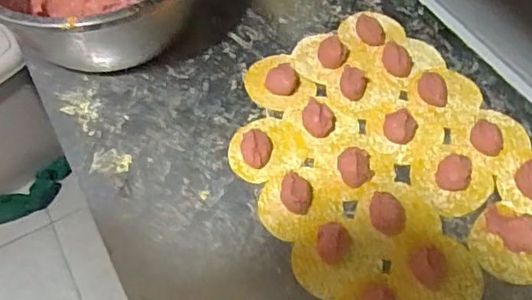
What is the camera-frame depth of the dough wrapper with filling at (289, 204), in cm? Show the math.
Opposite edges: (261, 221), (323, 178)
Actual span across the line of sight: about 7.7 cm
Apparent span = sqrt((323 - 261)^2 + (221 - 178)^2) = 75 px
Focal length: about 530 px
Distance from the camera = focal length * actual span / apparent span = 530 * 7.7 / 75 = 54.4 cm
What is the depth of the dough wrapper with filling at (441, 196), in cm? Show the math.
Opposite edges: (410, 180), (494, 180)
Actual span across the line of sight: about 8.6 cm
Apparent span = 494 - 410 = 84 px
Distance from the camera = focal length * actual span / apparent span = 530 * 8.6 / 84 = 54.3 cm
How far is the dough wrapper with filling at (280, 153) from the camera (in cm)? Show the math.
Opposite edges: (229, 163), (301, 134)
Actual span across the line of sight: about 8.4 cm
Apparent span = sqrt((301 - 229)^2 + (163 - 134)^2) = 78 px
Distance from the camera = focal length * actual span / apparent span = 530 * 8.4 / 78 = 57.1 cm
